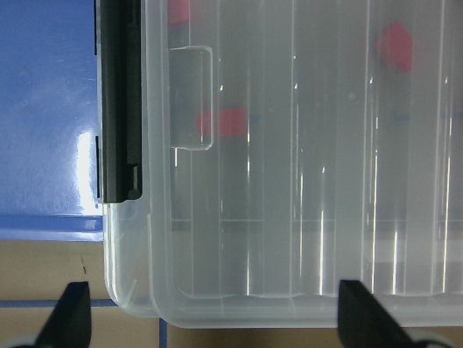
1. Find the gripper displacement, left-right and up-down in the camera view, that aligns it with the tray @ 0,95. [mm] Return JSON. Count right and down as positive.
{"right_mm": -242, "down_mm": -76}
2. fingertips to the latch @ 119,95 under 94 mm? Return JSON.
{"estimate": false}
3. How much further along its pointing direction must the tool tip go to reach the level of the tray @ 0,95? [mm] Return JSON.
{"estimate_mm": 352}
